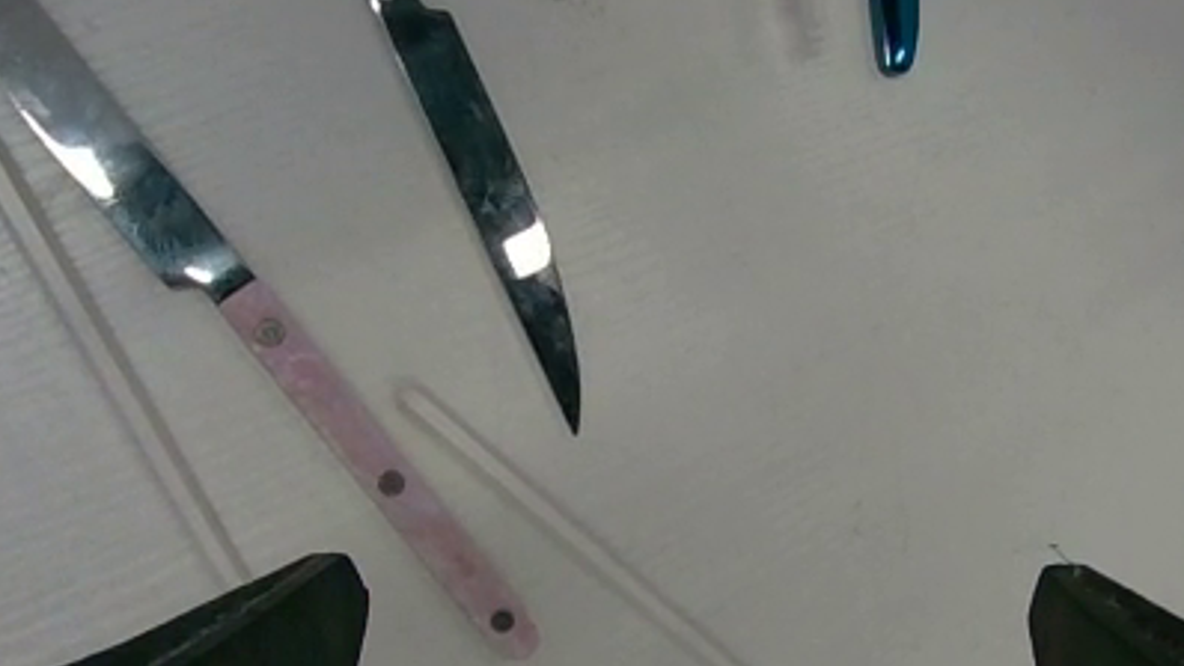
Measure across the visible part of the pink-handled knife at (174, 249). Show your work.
True size ≈ 1.7 cm
Edge pixels: (152, 268), (210, 221)
Apparent size = √((210 - 152)² + (268 - 221)²) = 75 px
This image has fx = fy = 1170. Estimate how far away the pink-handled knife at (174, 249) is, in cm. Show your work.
Depth = focal length · true size / apparent size = 1170 · 1.7 / 75 = 26.5 cm
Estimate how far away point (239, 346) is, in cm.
27.6
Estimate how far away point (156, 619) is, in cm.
27.1
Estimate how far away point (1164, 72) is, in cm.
39.7
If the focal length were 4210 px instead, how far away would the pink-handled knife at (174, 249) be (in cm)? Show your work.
Depth = focal length · true size / apparent size = 4210 · 1.7 / 75 = 95.4 cm
